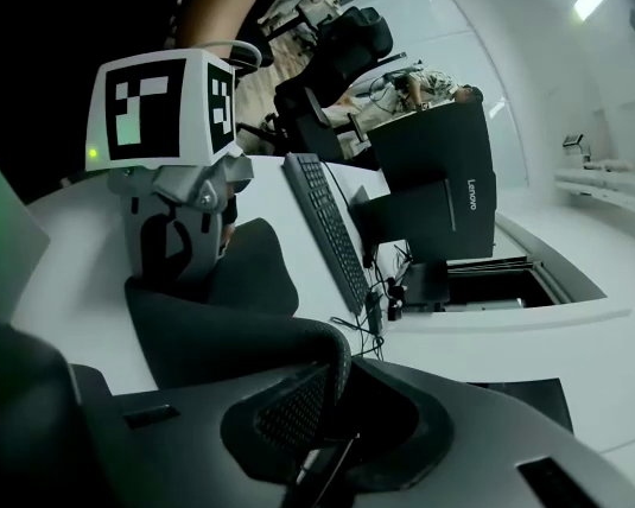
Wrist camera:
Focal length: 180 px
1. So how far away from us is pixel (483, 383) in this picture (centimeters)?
18 cm
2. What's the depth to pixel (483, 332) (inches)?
18 in
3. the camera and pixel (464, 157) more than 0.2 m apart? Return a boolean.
True
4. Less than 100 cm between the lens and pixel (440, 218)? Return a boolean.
True
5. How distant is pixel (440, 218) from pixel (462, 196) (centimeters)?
11 cm
